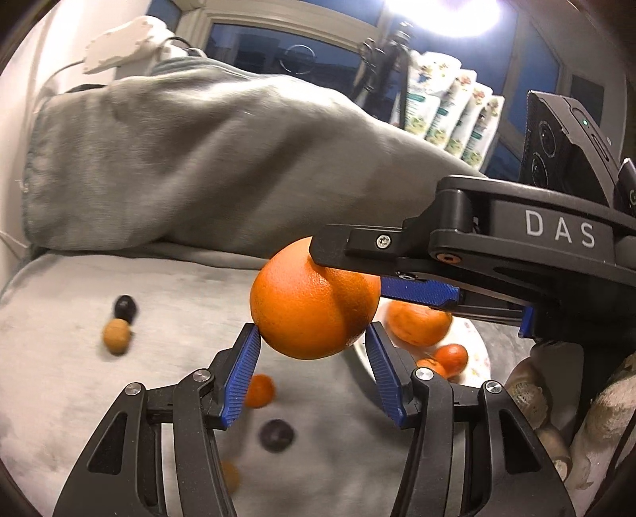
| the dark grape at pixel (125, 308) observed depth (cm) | 16.5 |
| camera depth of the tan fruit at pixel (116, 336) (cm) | 14.1 |
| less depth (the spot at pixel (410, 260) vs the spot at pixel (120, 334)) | spot at pixel (410, 260) |
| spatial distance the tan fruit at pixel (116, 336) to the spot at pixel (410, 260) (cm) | 20.8 |
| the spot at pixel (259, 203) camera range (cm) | 25.2 |
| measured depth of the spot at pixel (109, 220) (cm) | 19.2 |
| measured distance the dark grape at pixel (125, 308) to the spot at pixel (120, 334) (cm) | 2.9 |
